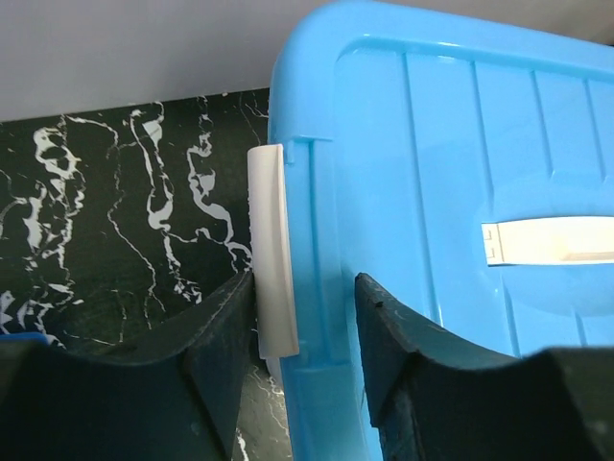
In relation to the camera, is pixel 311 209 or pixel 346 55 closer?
pixel 311 209

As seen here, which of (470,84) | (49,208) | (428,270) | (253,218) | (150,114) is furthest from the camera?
(150,114)

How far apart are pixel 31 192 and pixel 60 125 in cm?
5.8

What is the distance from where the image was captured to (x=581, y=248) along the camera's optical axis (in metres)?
0.193

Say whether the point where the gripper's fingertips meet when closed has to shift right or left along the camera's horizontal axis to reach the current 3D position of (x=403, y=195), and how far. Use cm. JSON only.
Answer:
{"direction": "right", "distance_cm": 4.5}

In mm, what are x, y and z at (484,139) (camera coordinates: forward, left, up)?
(188, -89, 48)

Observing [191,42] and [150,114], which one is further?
[150,114]

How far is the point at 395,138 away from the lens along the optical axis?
0.171m

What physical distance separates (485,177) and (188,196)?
0.228 meters

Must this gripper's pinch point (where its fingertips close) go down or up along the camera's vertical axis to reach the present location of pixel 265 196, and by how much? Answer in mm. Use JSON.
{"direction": "up", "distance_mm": 34}

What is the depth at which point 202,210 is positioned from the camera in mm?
314

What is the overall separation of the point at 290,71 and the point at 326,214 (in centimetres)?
6.2

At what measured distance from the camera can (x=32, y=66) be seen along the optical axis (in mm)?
242

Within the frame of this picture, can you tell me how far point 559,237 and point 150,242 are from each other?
10.88 inches

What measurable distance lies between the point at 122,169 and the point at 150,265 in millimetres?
81

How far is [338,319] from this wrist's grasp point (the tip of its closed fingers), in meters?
0.020

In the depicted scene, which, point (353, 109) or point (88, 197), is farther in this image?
point (88, 197)

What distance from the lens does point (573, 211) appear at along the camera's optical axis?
7.80 inches

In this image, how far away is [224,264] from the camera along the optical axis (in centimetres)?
31.2

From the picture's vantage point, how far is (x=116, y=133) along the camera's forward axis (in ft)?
0.996

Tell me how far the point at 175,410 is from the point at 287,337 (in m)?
0.075

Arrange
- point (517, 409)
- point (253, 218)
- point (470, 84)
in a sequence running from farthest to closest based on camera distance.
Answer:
point (470, 84) → point (253, 218) → point (517, 409)

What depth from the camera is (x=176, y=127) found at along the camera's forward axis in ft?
1.049

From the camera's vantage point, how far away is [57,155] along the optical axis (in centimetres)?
28.7

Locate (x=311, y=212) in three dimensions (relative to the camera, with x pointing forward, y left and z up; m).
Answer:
(0.147, -0.001, 0.008)

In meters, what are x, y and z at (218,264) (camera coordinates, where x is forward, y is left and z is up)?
(0.310, 0.075, -0.025)

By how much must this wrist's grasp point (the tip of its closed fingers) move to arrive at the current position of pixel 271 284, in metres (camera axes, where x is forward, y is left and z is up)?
(-0.011, 0.012, 0.001)
